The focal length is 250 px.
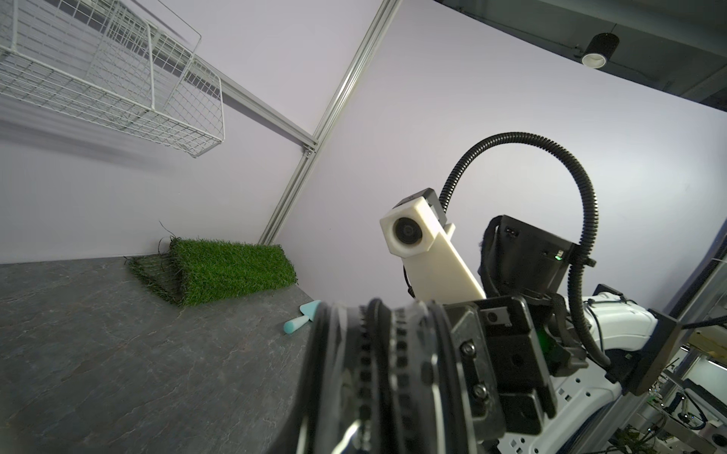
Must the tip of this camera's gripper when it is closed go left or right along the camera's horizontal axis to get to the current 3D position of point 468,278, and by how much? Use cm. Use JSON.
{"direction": "right", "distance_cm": 6.2}

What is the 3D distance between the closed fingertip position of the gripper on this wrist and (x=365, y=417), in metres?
0.040

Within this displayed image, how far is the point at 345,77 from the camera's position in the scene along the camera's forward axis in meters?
0.837

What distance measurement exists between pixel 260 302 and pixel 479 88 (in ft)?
2.634

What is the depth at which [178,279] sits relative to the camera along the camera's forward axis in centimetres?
51.6

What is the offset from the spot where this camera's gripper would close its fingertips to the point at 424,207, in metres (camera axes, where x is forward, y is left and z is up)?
(0.058, -0.035, 0.060)

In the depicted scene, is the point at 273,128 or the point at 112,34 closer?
the point at 112,34

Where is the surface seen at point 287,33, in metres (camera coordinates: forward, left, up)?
(0.594, 0.183, 0.415)

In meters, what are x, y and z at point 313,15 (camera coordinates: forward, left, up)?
(0.627, 0.131, 0.480)

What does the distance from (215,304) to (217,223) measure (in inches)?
9.28

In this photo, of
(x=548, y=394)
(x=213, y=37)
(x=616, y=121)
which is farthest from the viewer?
(x=616, y=121)

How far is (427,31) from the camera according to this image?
2.577 feet

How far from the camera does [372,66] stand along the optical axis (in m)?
0.837

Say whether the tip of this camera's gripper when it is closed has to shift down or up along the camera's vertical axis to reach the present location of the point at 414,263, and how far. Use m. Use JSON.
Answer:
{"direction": "up", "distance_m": 0.027}

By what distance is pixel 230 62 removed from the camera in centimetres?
52.1

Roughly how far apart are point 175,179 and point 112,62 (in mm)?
219

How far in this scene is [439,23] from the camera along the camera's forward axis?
2.548 feet

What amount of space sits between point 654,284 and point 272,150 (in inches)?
39.16

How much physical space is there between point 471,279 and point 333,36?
779mm

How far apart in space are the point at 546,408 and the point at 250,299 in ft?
2.064

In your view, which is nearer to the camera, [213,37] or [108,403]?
[108,403]

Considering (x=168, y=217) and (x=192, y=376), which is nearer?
(x=192, y=376)

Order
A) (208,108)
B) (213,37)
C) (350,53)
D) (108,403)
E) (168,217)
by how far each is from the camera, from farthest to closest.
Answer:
(350,53)
(168,217)
(208,108)
(213,37)
(108,403)

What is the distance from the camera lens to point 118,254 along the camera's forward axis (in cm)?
51.9

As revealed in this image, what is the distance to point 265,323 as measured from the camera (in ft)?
1.915

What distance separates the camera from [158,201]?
1.772ft

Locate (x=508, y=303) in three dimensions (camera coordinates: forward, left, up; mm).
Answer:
(135, -75, -39)
